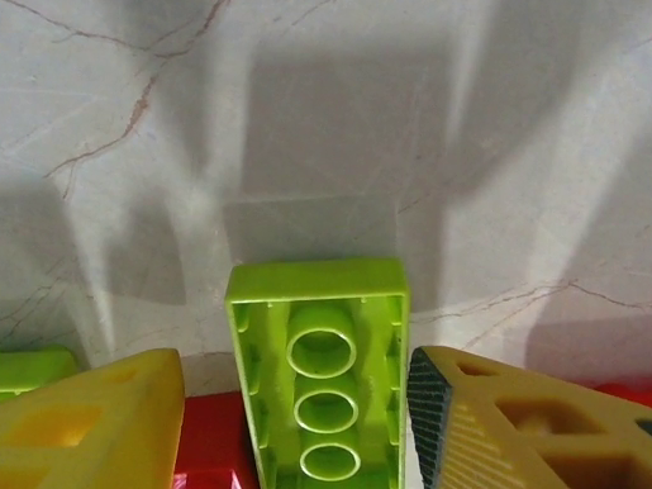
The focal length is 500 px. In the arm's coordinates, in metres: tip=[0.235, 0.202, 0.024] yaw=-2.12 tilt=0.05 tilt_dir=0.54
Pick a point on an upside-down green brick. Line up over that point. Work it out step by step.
Upside-down green brick: at (320, 305)
Going straight down, the gripper lands at: (297, 366)
Offset right in the image ~ 0.005 m
Offset up in the image ~ 0.013 m
Image right, in the arm's axes = (cos(yaw), sin(yaw)) = (cos(-2.12), sin(-2.12)) = (-0.522, -0.853)
Image up, in the arm's axes = (-sin(yaw), cos(yaw)) = (0.853, -0.522)
Move = offset right * image right + offset up * image up = 0.005 * (-0.522, -0.853) + 0.013 * (0.853, -0.522) = (0.008, -0.011) m
Goal = tip + move = (0.235, 0.202) + (0.008, -0.011) = (0.243, 0.191) m
Length of the move = sqrt(0.008**2 + (-0.011)**2) = 0.014 m
Lined up before moving (within 0.02 m)? 0.014 < 0.02, so yes
